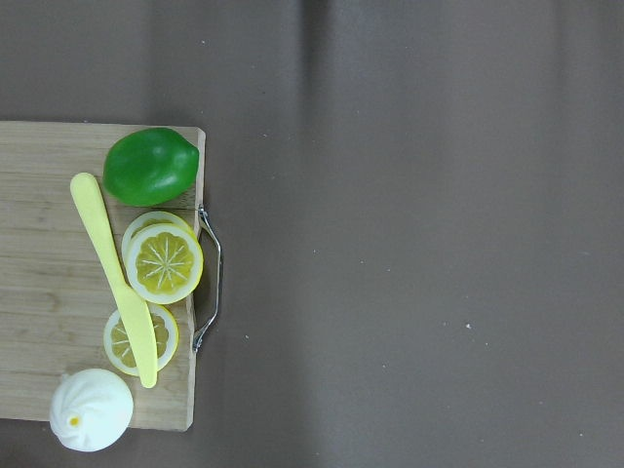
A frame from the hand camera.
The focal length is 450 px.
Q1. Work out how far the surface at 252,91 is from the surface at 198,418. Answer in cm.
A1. 27.2

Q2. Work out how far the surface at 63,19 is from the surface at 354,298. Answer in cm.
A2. 33.4

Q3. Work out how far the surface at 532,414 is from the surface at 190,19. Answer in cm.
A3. 42.4

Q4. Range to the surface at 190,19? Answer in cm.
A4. 37.0

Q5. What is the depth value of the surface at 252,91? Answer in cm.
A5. 36.8

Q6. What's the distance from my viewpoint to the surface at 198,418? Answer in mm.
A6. 370

